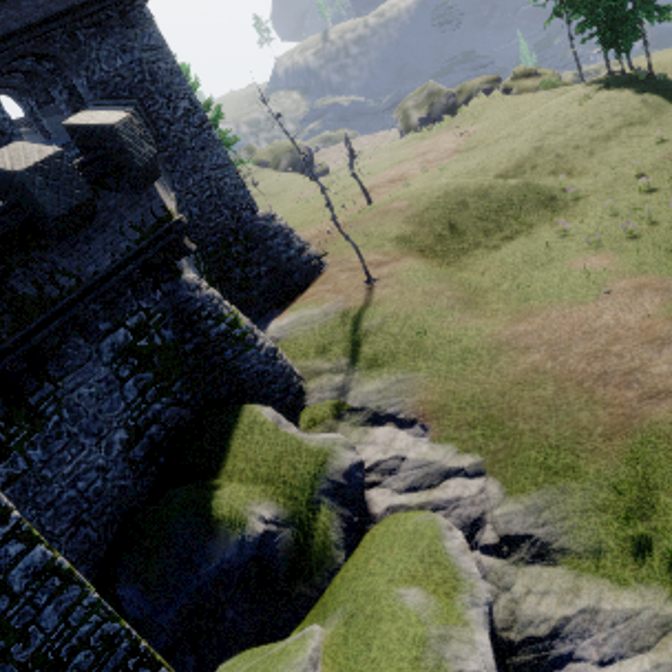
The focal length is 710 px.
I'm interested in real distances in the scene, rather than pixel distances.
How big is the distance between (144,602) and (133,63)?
20.1 metres

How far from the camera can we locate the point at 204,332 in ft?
73.4

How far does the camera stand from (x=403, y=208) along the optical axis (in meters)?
34.3

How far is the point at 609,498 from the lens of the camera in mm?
15356

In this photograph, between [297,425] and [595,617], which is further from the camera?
[297,425]

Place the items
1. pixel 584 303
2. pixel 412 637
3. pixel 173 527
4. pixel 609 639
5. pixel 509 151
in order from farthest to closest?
pixel 509 151, pixel 584 303, pixel 173 527, pixel 609 639, pixel 412 637

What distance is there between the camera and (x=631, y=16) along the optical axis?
4407 centimetres

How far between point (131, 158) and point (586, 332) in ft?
44.9

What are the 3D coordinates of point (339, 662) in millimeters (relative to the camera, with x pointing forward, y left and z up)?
(12983, -139, -5940)

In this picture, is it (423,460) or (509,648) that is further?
(423,460)

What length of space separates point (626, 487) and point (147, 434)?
1316 centimetres

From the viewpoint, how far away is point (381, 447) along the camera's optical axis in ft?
66.3

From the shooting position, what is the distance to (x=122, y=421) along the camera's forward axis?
809 inches

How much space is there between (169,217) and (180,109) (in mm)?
9869

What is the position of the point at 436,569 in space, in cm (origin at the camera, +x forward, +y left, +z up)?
(1469, -218, -492)

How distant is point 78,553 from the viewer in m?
19.3

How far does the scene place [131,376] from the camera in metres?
20.9

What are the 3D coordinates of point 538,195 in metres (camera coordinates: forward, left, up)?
(32.18, -9.60, 6.60)

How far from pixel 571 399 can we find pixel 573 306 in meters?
4.80

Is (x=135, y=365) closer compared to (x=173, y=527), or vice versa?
(x=173, y=527)

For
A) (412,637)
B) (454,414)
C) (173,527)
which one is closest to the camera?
(412,637)

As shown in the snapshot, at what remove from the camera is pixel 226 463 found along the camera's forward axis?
66.2 ft

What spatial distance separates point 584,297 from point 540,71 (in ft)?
146
